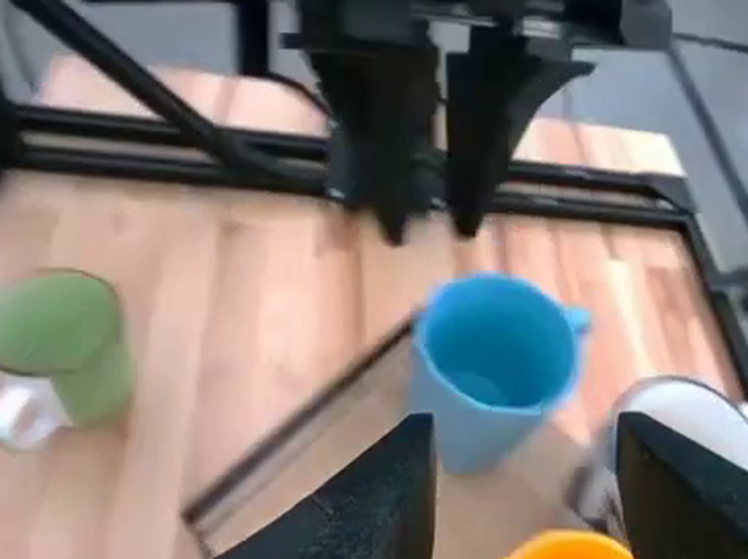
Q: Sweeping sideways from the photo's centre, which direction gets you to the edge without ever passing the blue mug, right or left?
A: Left.
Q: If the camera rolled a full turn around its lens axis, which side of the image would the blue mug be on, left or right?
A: Right.
